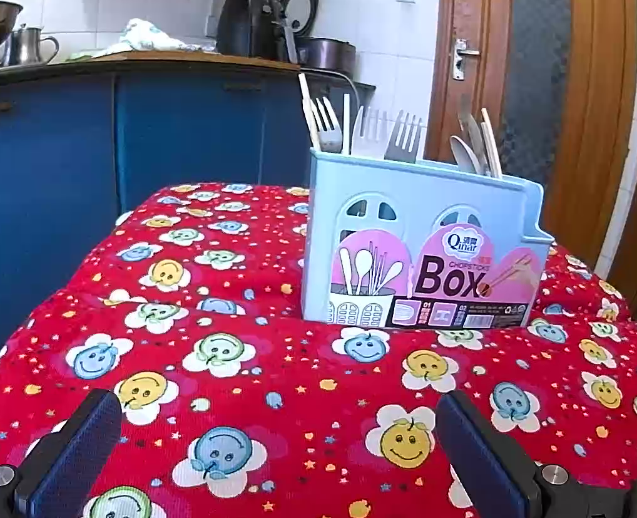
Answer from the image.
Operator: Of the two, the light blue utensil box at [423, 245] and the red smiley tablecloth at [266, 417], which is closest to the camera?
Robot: the red smiley tablecloth
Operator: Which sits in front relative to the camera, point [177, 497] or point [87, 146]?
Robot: point [177, 497]
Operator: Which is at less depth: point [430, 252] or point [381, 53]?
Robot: point [430, 252]
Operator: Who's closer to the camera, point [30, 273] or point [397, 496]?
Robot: point [397, 496]
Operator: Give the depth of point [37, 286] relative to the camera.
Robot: 21.5 inches
